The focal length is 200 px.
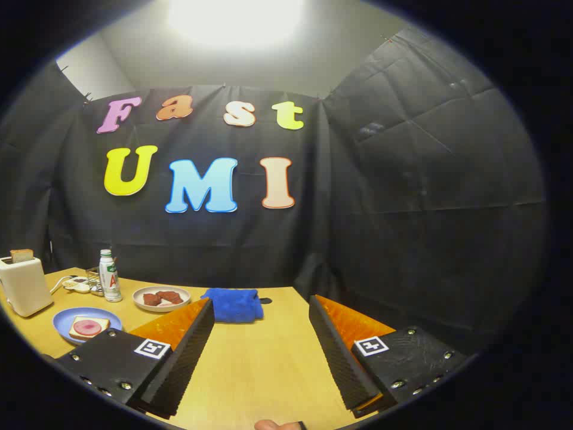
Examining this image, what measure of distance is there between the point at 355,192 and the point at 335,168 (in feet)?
0.845

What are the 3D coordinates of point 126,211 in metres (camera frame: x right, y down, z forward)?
(-0.783, -0.029, 0.729)

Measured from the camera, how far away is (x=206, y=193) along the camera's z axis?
0.876 meters

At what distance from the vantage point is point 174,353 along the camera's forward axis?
5.6 cm

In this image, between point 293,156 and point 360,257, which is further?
point 293,156

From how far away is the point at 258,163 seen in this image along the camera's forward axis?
97.8 centimetres

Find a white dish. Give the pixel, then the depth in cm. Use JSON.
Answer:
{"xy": [162, 298], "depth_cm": 49.6}

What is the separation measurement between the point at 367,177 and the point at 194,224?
0.813 metres

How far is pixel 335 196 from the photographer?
1037 mm

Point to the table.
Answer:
[255, 370]

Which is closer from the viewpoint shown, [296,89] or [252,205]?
[252,205]

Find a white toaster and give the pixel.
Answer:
[22,285]

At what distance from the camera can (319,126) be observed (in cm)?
110.2

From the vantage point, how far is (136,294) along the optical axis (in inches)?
18.49

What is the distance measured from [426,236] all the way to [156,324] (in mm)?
636

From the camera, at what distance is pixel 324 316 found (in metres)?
0.109

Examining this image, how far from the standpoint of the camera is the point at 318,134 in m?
1.095

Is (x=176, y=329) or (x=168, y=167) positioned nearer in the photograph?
(x=176, y=329)

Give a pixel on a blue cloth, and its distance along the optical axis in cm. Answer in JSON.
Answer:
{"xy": [233, 304], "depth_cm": 45.4}

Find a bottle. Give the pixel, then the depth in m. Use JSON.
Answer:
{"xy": [110, 275], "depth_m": 0.400}

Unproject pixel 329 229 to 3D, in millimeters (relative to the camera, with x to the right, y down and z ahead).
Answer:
(235, 88, 1036)

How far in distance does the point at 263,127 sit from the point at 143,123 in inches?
28.70

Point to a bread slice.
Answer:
(21, 255)
